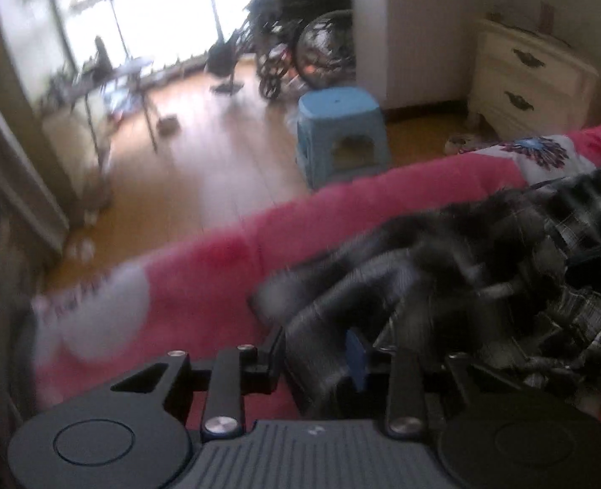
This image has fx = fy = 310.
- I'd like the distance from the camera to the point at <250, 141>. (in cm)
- 139.0 centimetres
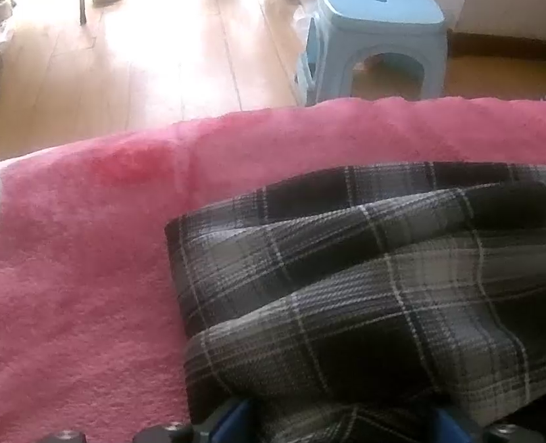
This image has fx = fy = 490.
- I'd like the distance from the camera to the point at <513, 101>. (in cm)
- 29.1 centimetres
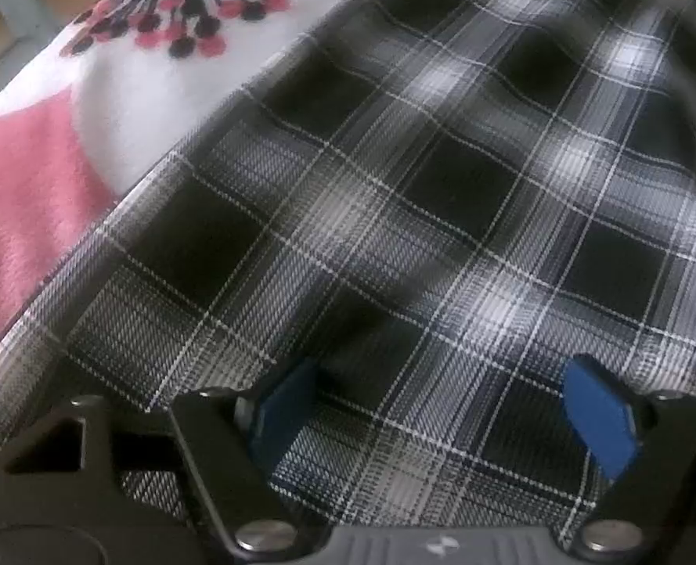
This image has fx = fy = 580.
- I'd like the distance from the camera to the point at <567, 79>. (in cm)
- 19.5 centimetres
